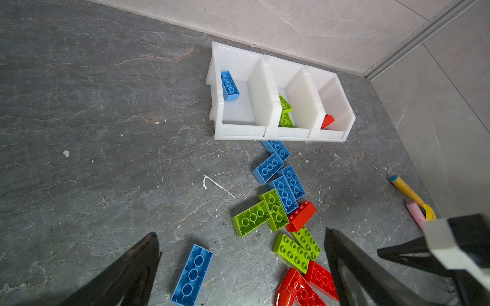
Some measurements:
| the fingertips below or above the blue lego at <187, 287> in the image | above |
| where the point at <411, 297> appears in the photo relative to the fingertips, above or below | below |
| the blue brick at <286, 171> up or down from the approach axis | down |
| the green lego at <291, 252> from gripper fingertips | 254 millimetres |
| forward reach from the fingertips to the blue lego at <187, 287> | 64 millimetres |
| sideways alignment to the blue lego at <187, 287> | left 74 millimetres |
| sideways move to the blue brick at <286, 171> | right 93 millimetres |
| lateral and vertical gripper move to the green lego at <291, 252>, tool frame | right 85 millimetres, down 203 millimetres |
